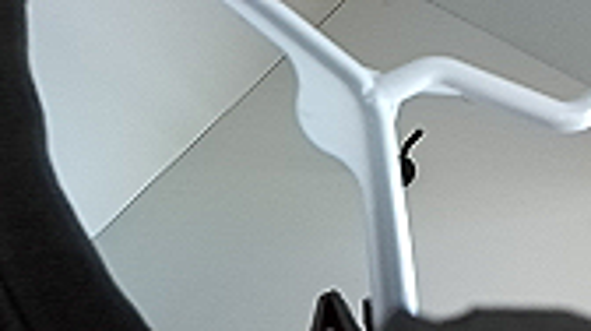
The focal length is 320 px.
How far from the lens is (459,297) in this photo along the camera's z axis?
34.2cm

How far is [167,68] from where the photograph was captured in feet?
1.329

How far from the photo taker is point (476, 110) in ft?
1.318

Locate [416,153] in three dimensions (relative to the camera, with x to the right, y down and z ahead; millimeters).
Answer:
(160, -27, 401)

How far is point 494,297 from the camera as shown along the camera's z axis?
0.335 m

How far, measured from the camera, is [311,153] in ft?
1.426

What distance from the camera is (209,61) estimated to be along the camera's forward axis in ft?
1.431

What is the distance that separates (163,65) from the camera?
401 mm

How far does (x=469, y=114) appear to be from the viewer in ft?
1.318

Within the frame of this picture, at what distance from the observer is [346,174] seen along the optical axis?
0.420 metres
